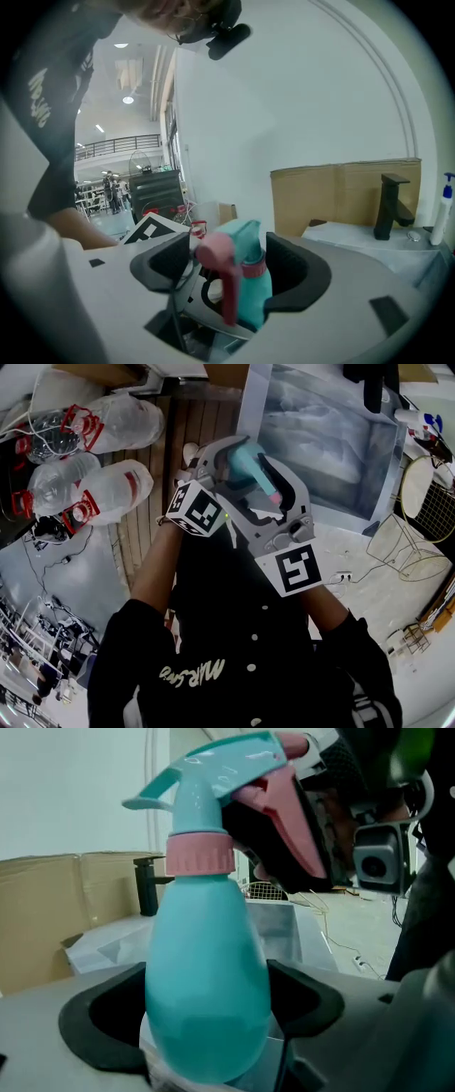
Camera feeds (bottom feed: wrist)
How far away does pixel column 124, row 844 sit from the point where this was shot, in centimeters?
The camera is 38.6 centimeters from pixel column 124, row 844.
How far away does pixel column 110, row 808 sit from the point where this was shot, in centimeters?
The camera is 30.7 centimeters from pixel column 110, row 808.
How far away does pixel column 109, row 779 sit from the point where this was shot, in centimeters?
The camera is 26.6 centimeters from pixel column 109, row 779.
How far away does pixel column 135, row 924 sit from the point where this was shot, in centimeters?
The camera is 34.0 centimeters from pixel column 135, row 924.
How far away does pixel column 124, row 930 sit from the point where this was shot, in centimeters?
The camera is 30.4 centimeters from pixel column 124, row 930.
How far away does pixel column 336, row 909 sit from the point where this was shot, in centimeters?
The camera is 233.6 centimeters from pixel column 336, row 909.
